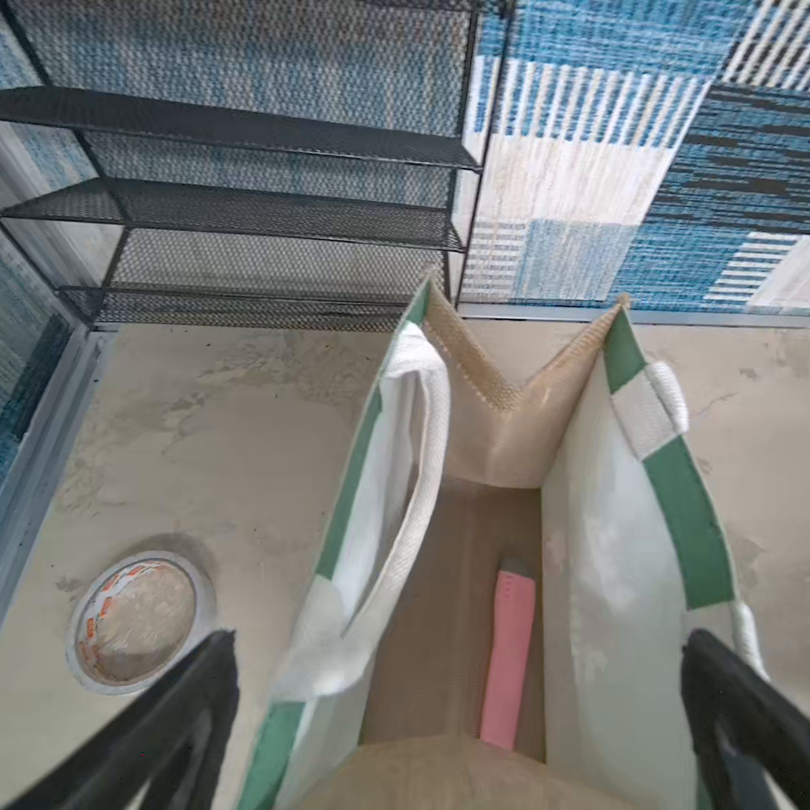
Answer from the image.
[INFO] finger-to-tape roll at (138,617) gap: 37.7 cm
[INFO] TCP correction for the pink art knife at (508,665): right 3.7 cm, then down 25.4 cm
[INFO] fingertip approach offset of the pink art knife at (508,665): 16.6 cm
